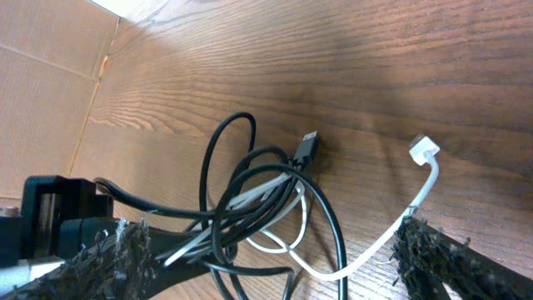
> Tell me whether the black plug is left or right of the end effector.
Right.
